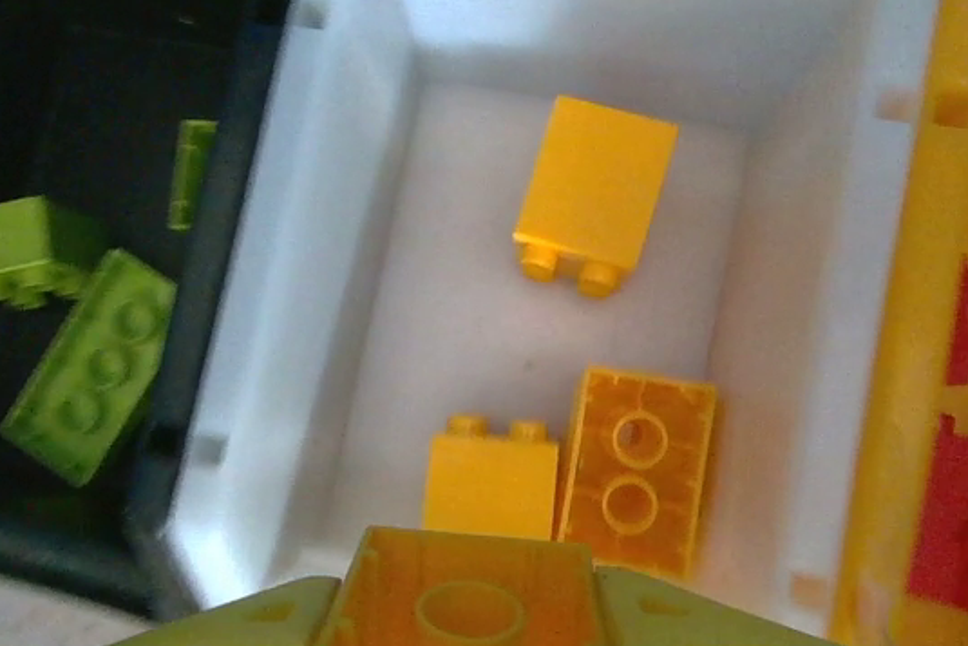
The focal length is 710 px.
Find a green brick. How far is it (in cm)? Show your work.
Pixel: (82, 399)
Opposite edges: (44, 464), (159, 276)
Size in pixels = √((159 − 44)² + (464 − 276)²) = 220 px
Actual size ≈ 6.6 cm
Depth = focal length × actual size / size in pixels = 710 × 6.6 / 220 = 21.3 cm
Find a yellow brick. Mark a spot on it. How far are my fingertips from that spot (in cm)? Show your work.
Where the fingertips would meet: at (460, 610), depth ≈ 9.3 cm
Yellow brick: at (601, 167), depth ≈ 17.7 cm
Forward = object depth − fingertip depth = 17.7 − 9.3 = 8.4 cm
Right of the fingertips ≈ 3.7 cm
Down from the fingertips ≈ -8.0 cm
Distance = √(forward² + right² + down²) = √(8.4² + 3.7² + (-8.0)²) = 12.2 cm
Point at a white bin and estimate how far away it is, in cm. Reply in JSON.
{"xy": [380, 317], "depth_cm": 21.2}
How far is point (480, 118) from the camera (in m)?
0.214
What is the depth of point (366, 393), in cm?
21.0
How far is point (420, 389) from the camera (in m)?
0.209
